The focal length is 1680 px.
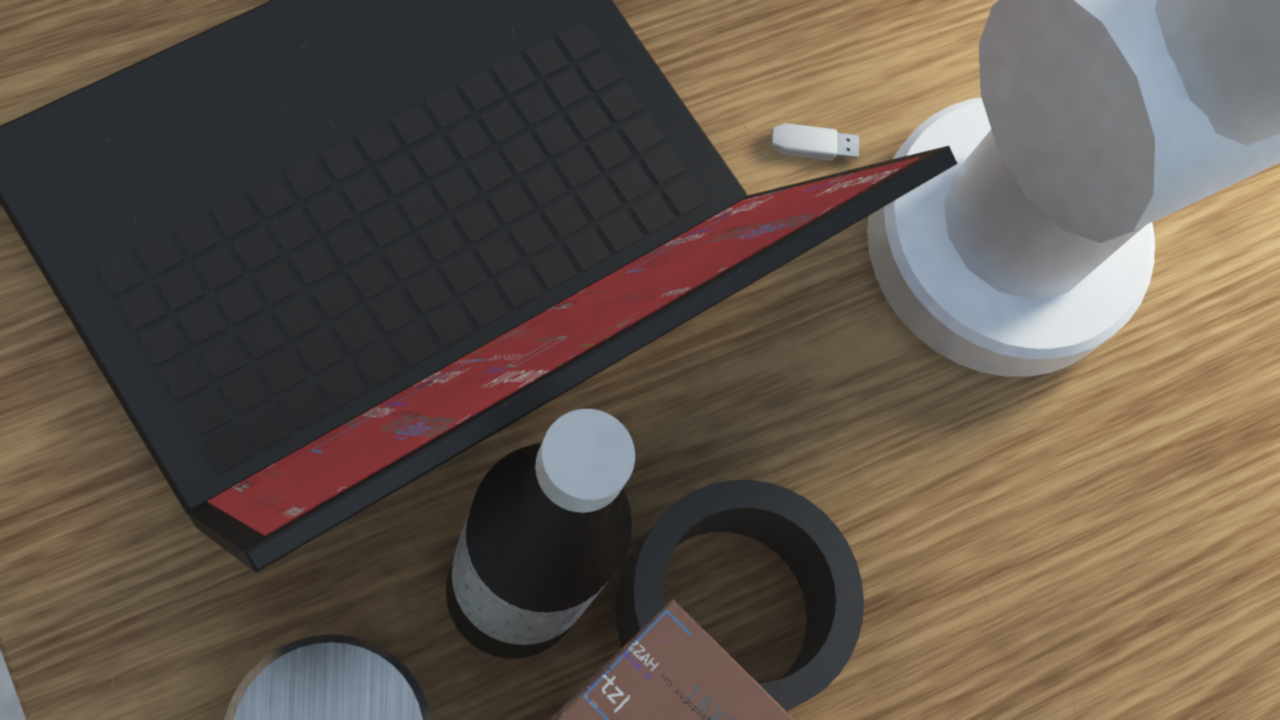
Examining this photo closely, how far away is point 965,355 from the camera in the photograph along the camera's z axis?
2.657 feet

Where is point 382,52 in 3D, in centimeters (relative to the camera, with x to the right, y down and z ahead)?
(-12.4, -14.8, 81.1)

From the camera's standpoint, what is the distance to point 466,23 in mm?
824

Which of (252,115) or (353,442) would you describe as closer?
(353,442)

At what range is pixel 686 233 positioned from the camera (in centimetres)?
79.2

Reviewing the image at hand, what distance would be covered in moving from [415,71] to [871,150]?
9.14 inches

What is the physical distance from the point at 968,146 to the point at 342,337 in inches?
12.46

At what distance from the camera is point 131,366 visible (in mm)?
741

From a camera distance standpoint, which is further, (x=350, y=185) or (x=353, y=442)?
(x=350, y=185)

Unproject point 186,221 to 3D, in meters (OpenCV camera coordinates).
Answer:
(-0.206, -0.063, 0.766)

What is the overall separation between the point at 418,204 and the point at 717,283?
0.736 ft

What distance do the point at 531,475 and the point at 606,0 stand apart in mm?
356

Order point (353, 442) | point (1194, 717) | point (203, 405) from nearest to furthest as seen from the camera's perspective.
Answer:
1. point (353, 442)
2. point (203, 405)
3. point (1194, 717)

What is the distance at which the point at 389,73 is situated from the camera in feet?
2.652

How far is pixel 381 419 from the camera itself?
69.4 cm

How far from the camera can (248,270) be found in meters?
0.764

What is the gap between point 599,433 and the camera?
0.538m
